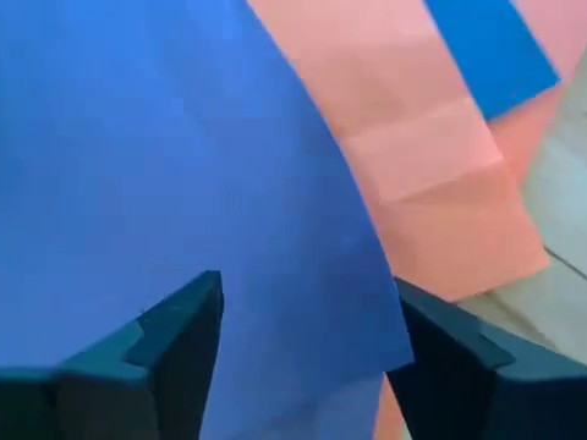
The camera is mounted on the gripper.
What lateral offset do the fingertips have to make up to be aligned with the blue sheet at [508, 71] in meters? Digits only. Count right as positive. 0.056
What lateral offset do the fingertips have to make up to be aligned with the orange sheet at [366, 53] in meters? Digits only. Positive means right. 0.020
how far till the fingertips are even with the orange sheet at [366, 53]
Measure in meters. Digits only. 0.033
